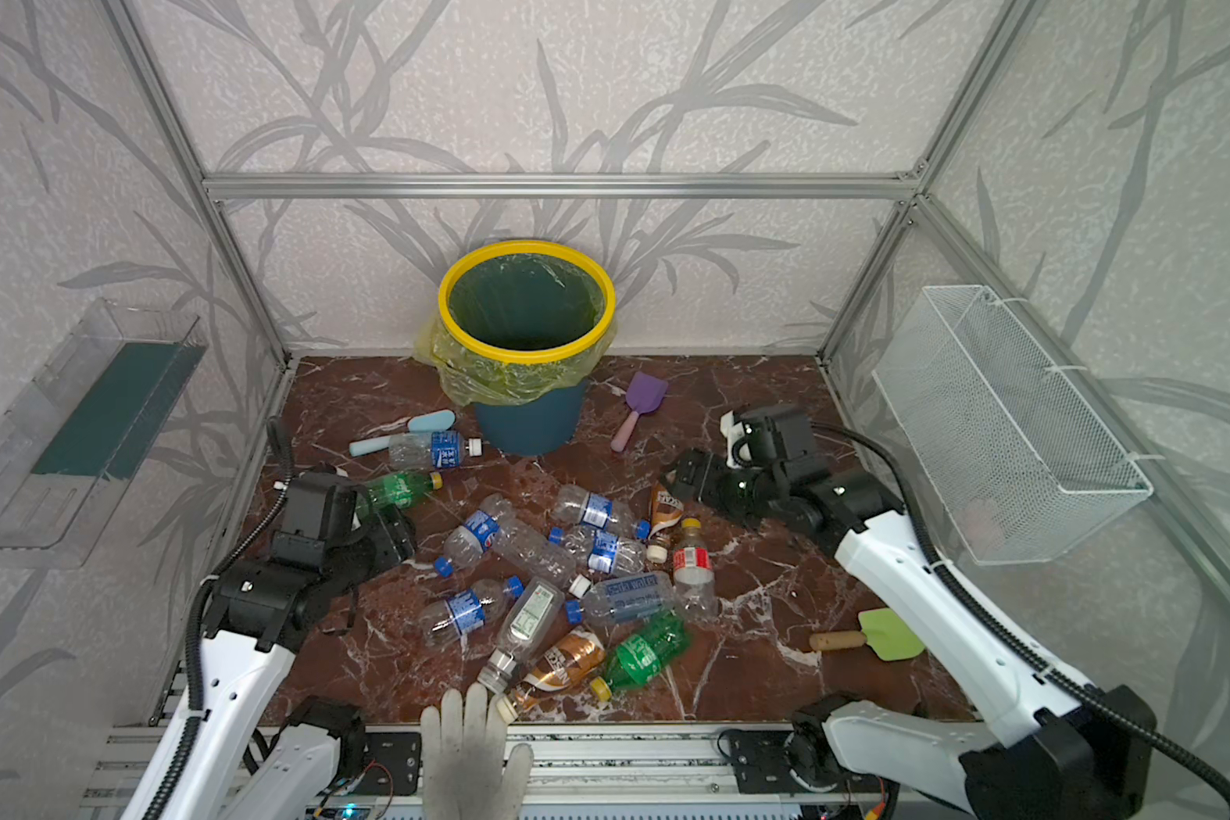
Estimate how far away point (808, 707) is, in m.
0.686
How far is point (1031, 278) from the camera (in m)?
0.788
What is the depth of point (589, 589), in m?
0.863
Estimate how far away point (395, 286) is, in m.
1.154
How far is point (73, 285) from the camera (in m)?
0.724
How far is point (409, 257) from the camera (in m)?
1.102
